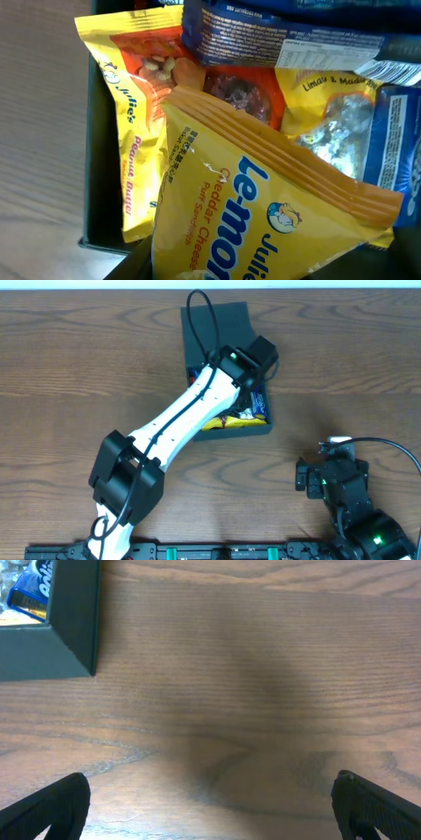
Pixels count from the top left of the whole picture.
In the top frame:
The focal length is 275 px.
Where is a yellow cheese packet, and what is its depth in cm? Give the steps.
Location: (257, 227)
Edge pixels: (160, 192), (398, 209)
Span in the image = √((398 − 160)² + (209 − 192)²) = 239 px
Physical span ≈ 5.8 cm
Distance from the camera = focal length × physical span ÷ span in the image = 275 × 5.8 ÷ 239 = 6.7 cm
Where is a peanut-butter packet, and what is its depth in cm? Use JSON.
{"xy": [126, 126], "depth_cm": 14.0}
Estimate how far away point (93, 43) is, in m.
0.118
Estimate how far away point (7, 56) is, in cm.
20.8
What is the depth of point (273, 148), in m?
0.068
